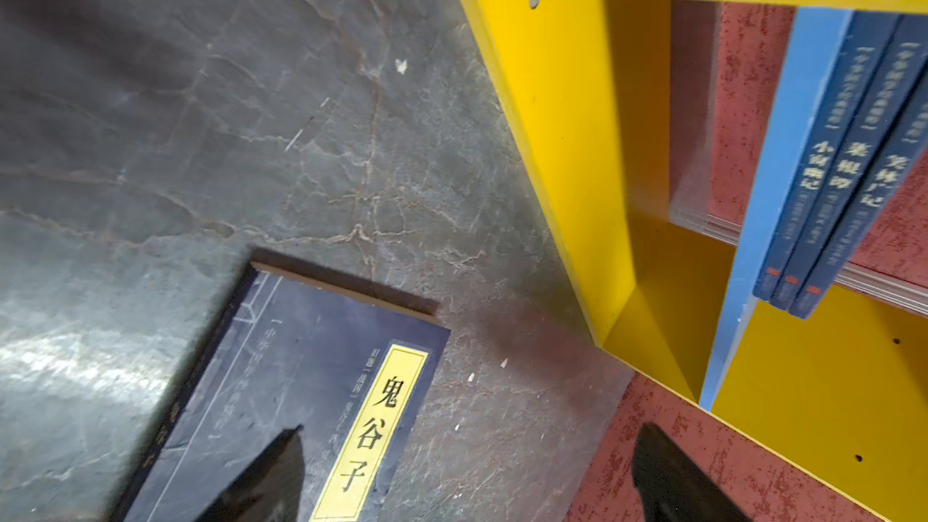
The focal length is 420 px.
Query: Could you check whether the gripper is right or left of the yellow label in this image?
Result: right
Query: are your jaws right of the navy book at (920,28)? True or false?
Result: false
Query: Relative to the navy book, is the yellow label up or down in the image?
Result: down
